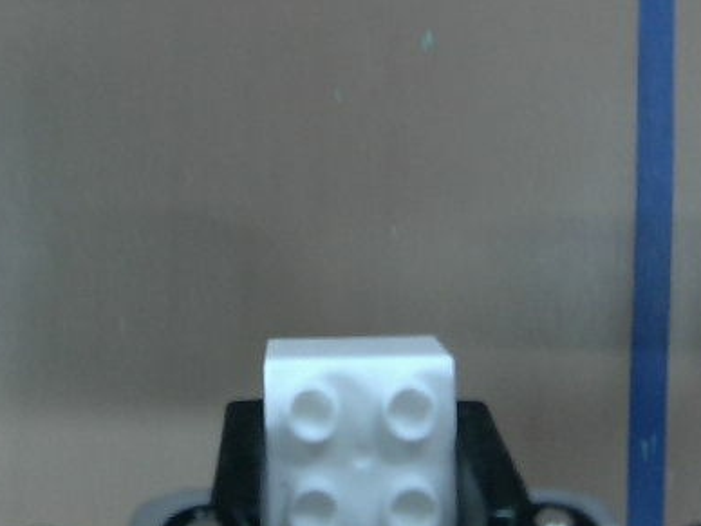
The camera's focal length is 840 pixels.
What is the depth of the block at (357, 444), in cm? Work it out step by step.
Actual span ≈ 3.1 cm
Edge pixels: (266, 444), (454, 444)
Apparent span = 454 − 266 = 188 px
Distance = focal length × actual span / apparent span = 840 × 3.1 / 188 = 13.9 cm
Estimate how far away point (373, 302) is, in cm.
23.5
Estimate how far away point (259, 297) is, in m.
0.235
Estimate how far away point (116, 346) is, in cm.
23.5
